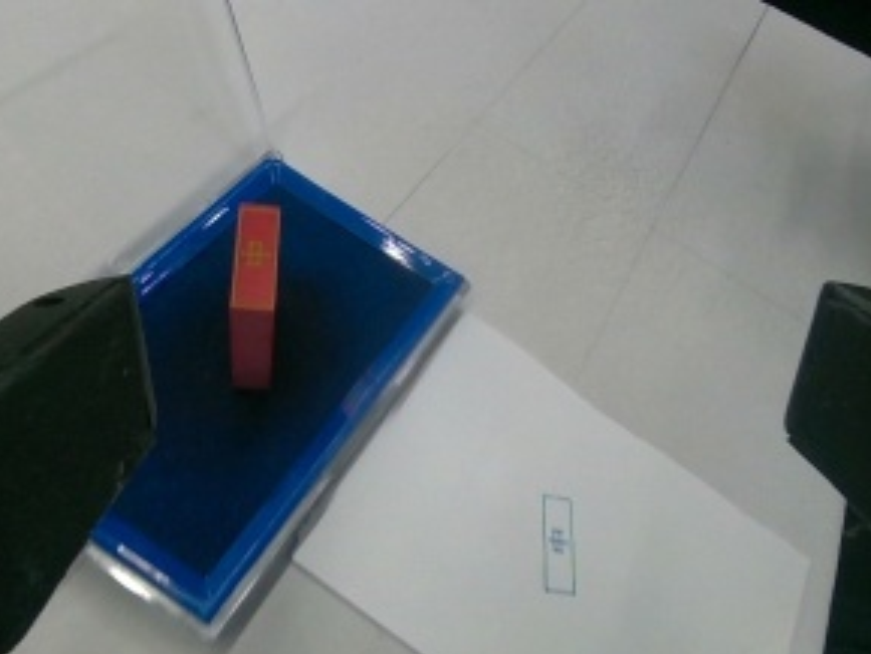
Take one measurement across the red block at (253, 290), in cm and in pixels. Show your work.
Real size ≈ 5.0 cm
Edges: (249, 387), (257, 207)
Apparent size = √((257 − 249)² + (387 − 207)²) = 180 px
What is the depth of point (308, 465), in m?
0.18
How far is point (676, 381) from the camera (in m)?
0.25
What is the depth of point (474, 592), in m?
0.19
